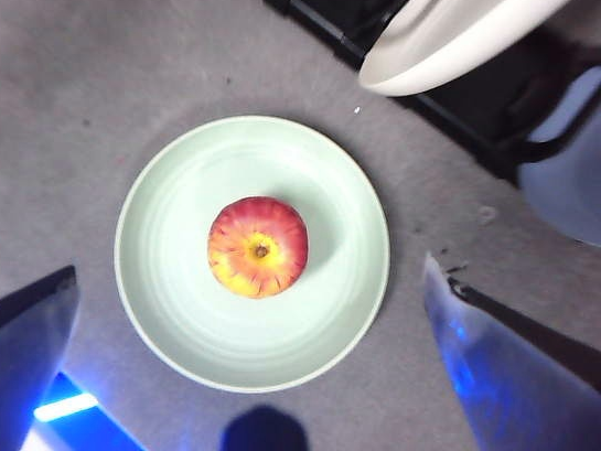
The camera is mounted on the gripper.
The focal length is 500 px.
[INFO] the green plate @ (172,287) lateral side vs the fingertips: Left
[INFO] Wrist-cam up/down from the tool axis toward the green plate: Down
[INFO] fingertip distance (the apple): 192 millimeters
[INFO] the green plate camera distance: 379 millimeters
